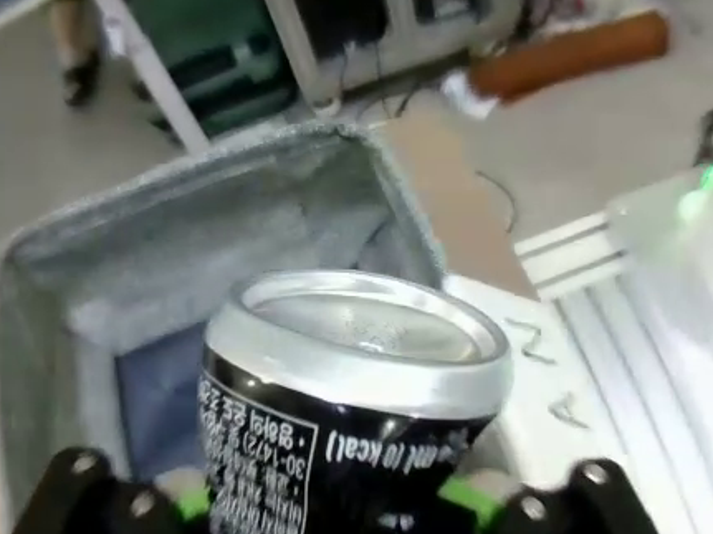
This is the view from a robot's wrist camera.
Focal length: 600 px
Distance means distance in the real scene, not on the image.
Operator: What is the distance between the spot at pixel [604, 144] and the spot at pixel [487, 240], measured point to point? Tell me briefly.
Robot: Around 1.19 metres.
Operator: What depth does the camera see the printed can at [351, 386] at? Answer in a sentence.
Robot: I'd say 0.09 metres.
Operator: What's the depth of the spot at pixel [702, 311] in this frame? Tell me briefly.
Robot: Depth: 0.41 metres.
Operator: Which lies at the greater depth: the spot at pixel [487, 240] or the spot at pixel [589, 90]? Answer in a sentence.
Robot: My answer is the spot at pixel [589, 90].
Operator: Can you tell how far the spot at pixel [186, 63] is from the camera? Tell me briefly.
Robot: Estimated at 1.40 metres.
